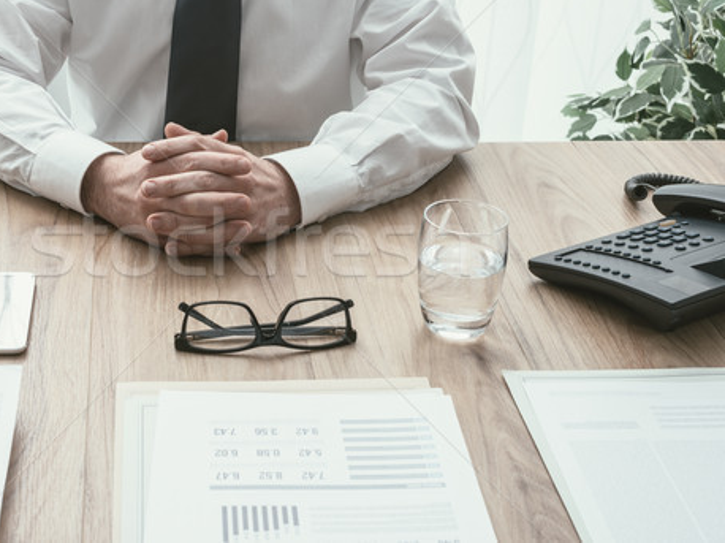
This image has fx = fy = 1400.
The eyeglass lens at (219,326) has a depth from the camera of 110.8 cm.
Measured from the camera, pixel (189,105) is 146.1 cm away.
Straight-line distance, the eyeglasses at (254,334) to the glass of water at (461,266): 17.1 cm.
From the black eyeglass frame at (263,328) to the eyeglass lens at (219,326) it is 3.5 cm.
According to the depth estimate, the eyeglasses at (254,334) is 110.0 cm from the camera.
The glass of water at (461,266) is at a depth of 110.0 cm.
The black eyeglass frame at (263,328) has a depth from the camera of 110.5 cm.
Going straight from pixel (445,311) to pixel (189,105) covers 46.4 cm.
